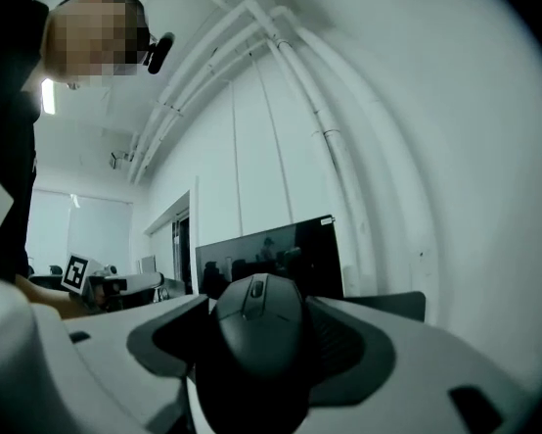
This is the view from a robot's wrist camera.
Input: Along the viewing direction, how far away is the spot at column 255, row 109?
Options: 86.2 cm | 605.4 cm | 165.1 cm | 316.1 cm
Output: 86.2 cm
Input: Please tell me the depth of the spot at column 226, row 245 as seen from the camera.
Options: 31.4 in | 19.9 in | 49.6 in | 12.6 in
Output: 19.9 in
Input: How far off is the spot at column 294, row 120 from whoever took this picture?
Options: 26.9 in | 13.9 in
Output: 26.9 in
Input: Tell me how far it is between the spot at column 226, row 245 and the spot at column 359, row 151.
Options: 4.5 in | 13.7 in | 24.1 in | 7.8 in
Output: 24.1 in
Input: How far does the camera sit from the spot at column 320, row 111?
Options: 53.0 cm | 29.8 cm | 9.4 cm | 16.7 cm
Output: 53.0 cm
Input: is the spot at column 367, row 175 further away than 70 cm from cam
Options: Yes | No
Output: No
